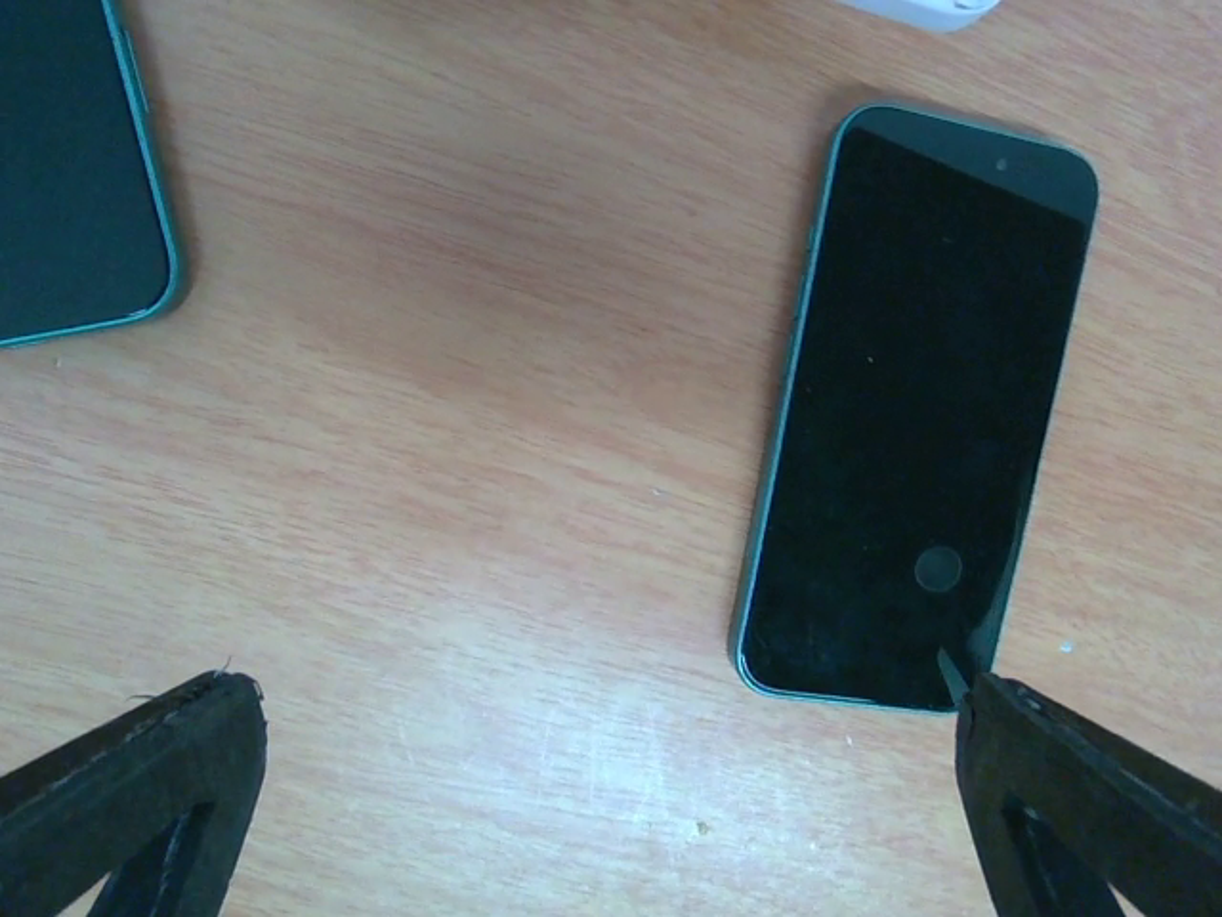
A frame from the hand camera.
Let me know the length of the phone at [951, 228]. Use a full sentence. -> A ruler laid along the phone at [951, 228] would read about 14.7 centimeters.
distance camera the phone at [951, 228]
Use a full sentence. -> The estimated depth of the phone at [951, 228] from the camera is 18.3 centimeters.
